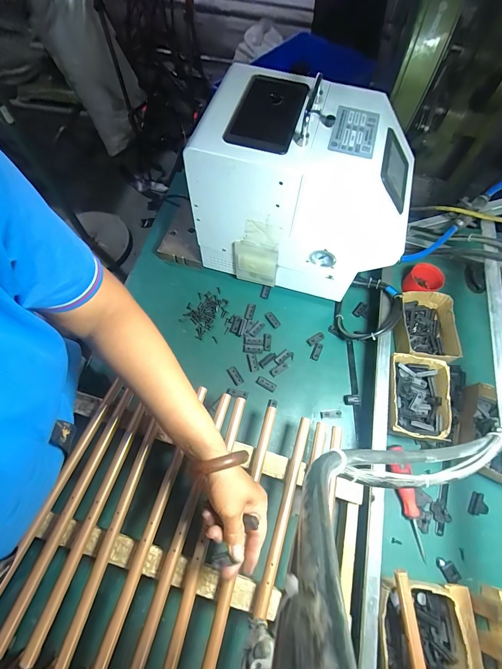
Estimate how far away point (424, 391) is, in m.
0.52
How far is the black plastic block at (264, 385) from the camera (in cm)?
57.2
